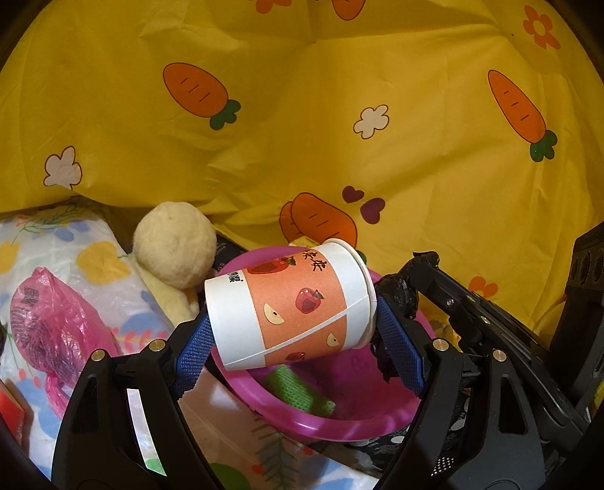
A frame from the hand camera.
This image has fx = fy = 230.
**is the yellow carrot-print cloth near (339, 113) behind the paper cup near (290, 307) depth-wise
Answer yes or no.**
Yes

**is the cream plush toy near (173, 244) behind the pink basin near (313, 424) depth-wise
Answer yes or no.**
Yes

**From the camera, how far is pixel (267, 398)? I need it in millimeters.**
115 millimeters

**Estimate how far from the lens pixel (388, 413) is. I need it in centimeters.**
12 centimeters

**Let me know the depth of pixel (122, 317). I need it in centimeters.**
18 centimeters

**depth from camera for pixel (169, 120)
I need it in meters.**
0.31 meters

